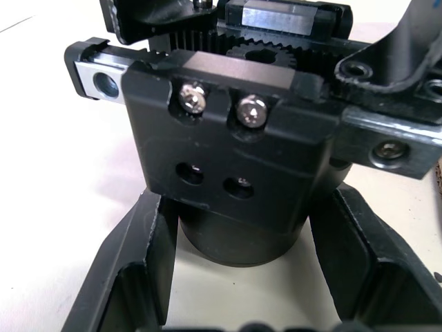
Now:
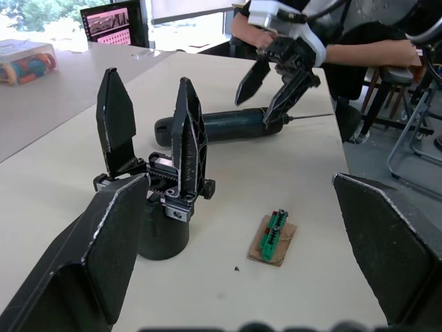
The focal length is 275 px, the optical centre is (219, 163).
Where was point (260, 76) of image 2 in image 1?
out of view
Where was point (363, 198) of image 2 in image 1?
on the gripper
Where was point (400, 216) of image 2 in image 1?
on the gripper
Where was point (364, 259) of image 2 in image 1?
on the gripper
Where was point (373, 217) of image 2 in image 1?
on the gripper
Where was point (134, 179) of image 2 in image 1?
on the gripper
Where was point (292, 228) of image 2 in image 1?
out of view
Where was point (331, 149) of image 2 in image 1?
out of view
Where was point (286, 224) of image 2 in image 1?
out of view
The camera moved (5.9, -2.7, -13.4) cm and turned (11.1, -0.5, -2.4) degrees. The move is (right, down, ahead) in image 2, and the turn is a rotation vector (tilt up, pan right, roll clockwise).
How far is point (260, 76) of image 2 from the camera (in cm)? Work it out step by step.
In image 1: out of view, so can't triangulate
Estimated depth ≈ 36.9 cm
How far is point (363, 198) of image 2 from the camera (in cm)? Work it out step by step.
In image 1: it moves with the camera, so can't triangulate
Estimated depth ≈ 8.3 cm
